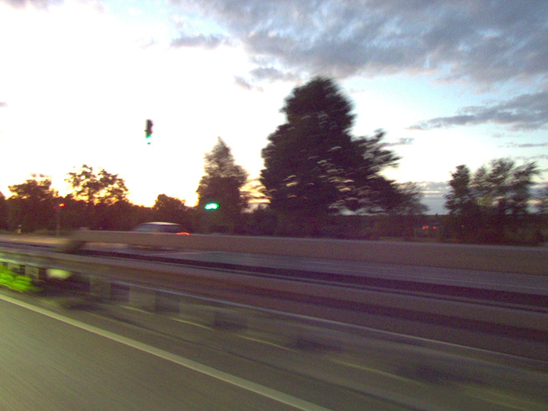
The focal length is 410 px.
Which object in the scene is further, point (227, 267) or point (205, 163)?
point (205, 163)

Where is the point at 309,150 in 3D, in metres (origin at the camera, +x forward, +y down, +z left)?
(25.58, -3.38, -2.24)

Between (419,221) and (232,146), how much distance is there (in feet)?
167

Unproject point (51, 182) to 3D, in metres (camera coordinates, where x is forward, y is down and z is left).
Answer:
(48.89, -2.72, 26.71)

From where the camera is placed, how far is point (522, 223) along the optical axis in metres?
61.3

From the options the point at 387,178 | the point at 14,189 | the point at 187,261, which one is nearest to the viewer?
the point at 187,261

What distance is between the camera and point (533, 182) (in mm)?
64632

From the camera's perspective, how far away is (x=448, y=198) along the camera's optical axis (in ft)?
236

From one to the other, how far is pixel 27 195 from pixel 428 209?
62.9 meters

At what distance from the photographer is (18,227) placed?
170 ft

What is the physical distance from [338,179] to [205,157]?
32.7 ft

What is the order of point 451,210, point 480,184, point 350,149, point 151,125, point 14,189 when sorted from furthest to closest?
point 451,210 → point 480,184 → point 14,189 → point 350,149 → point 151,125

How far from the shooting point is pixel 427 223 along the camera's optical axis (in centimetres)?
7187

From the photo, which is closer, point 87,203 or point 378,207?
point 378,207

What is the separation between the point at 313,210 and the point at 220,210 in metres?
9.19

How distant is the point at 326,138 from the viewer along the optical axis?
26713mm

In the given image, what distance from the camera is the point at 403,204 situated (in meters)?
28.3

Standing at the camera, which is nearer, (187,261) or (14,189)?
(187,261)

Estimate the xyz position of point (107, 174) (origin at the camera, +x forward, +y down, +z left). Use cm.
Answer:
(6962, -518, 2840)

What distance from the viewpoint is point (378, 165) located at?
90.9 ft

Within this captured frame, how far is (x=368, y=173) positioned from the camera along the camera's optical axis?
87.5 feet

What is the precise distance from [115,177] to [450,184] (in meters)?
58.8

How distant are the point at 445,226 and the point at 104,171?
60.7 m
